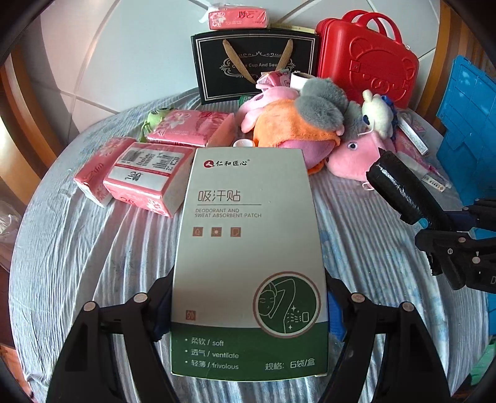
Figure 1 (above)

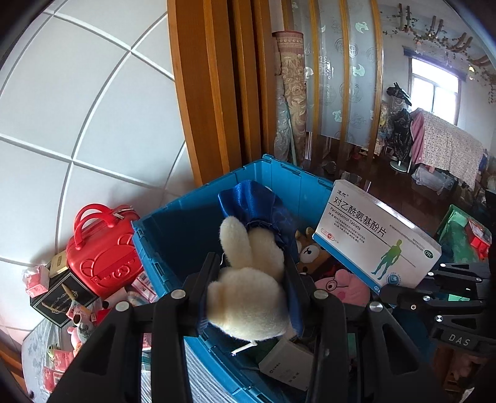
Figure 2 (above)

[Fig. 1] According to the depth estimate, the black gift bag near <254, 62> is 12.8 inches from the camera.
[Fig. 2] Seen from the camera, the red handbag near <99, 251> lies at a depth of 16.5 inches.
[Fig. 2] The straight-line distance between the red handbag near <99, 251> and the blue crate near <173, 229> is 10.4 inches.
